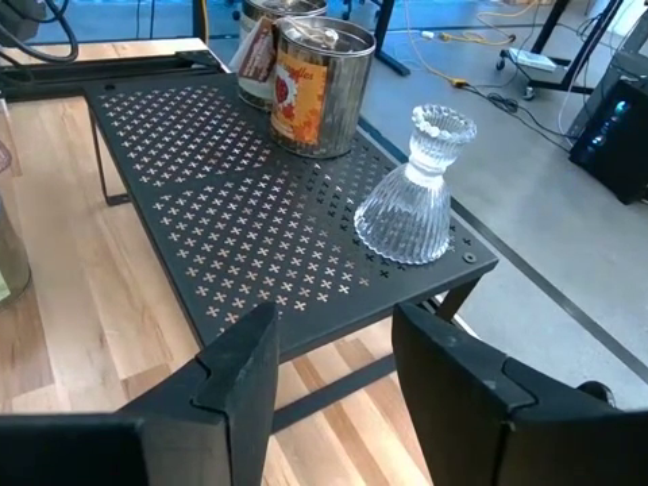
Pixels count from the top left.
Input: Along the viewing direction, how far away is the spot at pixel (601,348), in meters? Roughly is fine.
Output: From where the picture was taken, the spot at pixel (601,348) is about 1.58 m away.
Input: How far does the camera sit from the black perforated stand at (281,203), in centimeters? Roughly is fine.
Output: The distance from the camera to the black perforated stand at (281,203) is 32 cm.
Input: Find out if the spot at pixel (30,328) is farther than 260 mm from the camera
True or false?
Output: True.
